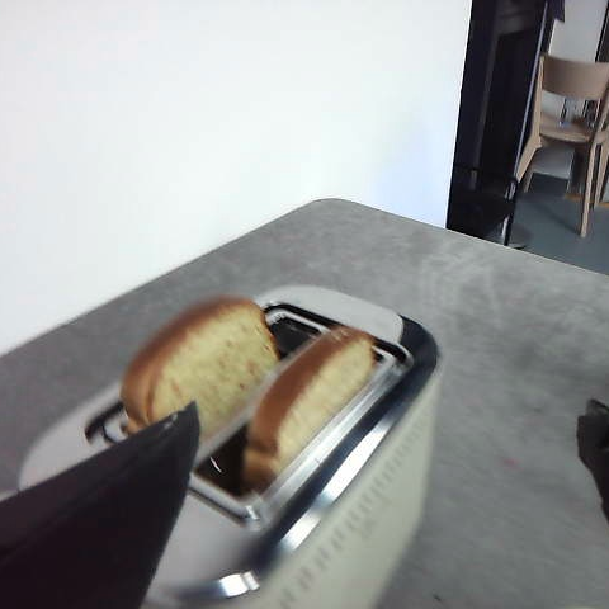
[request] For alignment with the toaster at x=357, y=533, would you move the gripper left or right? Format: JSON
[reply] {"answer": "left"}
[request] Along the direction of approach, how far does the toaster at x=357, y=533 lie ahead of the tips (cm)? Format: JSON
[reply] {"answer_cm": 15.5}
